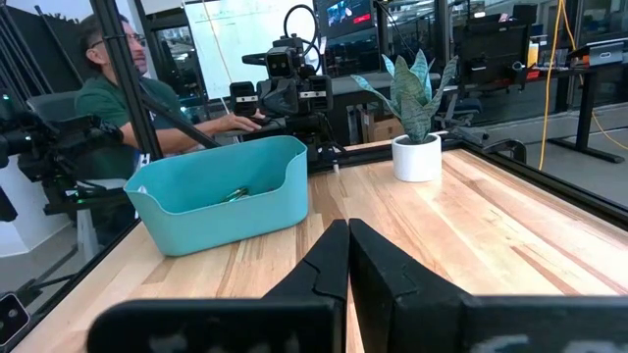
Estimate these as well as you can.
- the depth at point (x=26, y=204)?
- roughly 2.40 m
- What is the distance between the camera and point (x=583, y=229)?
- roughly 0.40 m
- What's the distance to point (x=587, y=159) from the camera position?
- roughly 2.58 m
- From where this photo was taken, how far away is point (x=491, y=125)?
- roughly 3.50 m
